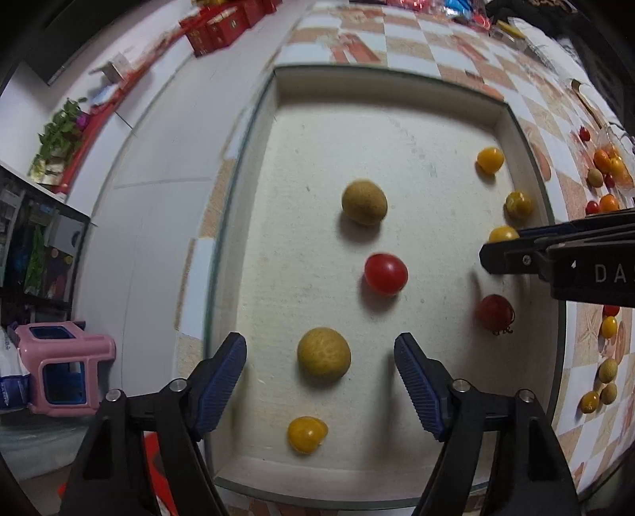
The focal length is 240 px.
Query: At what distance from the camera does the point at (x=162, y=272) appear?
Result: Roughly 780 mm.
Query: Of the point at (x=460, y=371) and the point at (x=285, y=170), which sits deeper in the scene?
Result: My answer is the point at (x=285, y=170).
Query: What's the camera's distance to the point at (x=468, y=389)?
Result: Maybe 68 mm.
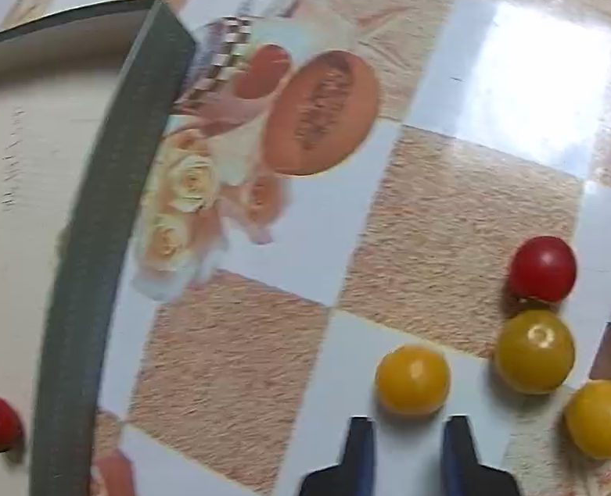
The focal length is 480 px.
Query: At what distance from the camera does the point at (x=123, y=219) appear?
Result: Roughly 178 mm.
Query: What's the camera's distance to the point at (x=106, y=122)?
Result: Maybe 158 mm.
